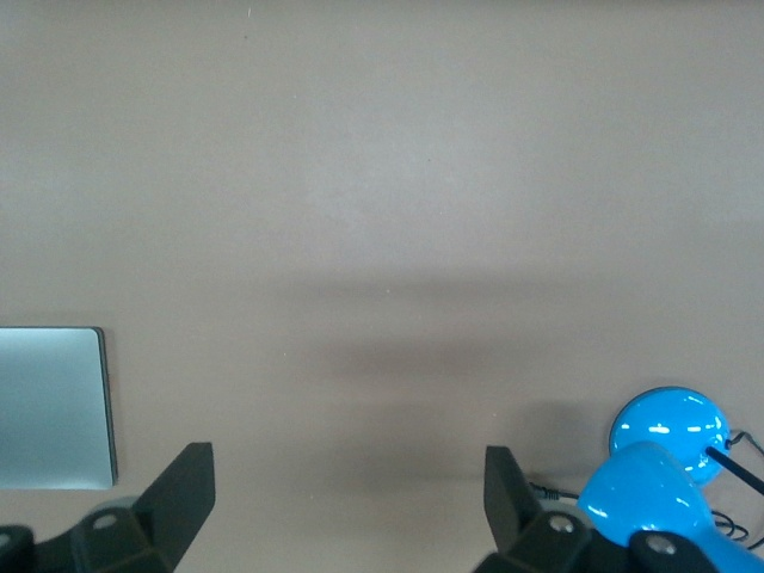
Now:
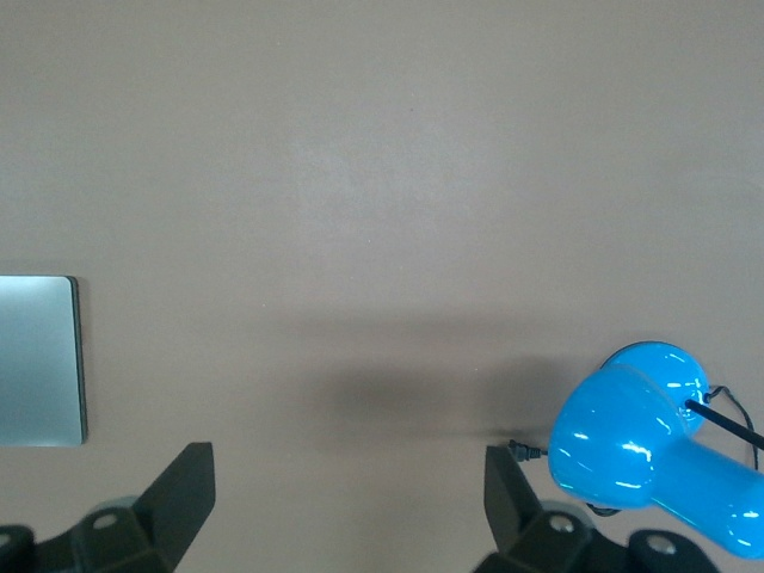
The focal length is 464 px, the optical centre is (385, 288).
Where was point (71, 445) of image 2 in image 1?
[102, 488]
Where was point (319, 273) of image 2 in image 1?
[338, 323]
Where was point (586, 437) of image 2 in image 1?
[606, 515]
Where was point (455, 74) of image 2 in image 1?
[473, 124]
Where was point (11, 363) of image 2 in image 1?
[43, 410]
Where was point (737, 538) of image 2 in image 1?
out of view
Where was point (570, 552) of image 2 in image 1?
on the gripper
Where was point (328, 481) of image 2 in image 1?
[350, 521]
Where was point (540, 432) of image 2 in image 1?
[557, 476]
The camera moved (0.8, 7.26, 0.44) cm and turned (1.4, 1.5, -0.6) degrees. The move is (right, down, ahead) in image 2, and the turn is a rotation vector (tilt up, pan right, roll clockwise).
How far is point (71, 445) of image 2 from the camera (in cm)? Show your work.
In image 1: (102, 488)
Lens distortion: small
Corrected for the turn = (102, 488) rotated by (-1.4, -1.5, 0.6) degrees = (80, 502)
Shift in y = 502 − 445 = 57 px
Pixels from centre = 502 − 288 = 214 px
Depth = (focal length × move down − pixels from centre × move ahead) / shift = (464 × 7.26 − 214 × 0.44) / 57 = (3368.64 − 94.16) / 57 = 3274.48 / 57 = 57.4 cm
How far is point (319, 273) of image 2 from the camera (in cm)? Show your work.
In image 1: (338, 323)
Lens distortion: small
Corrected for the turn = (338, 323) rotated by (-1.4, -1.5, 0.6) degrees = (325, 334)
Shift in y = 334 − 273 = 61 px
Pixels from centre = 334 − 288 = 46 px
Depth = (focal length × move down − pixels from centre × move ahead) / shift = (464 × 7.26 − 46 × 0.44) / 61 = (3368.64 − 20.24) / 61 = 3348.4 / 61 = 54.9 cm
